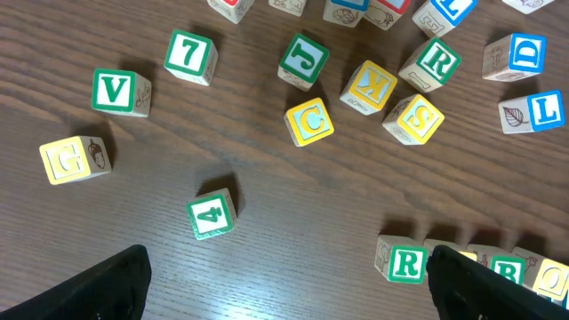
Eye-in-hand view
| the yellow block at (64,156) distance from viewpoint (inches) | 8.3 |
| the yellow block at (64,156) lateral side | left |
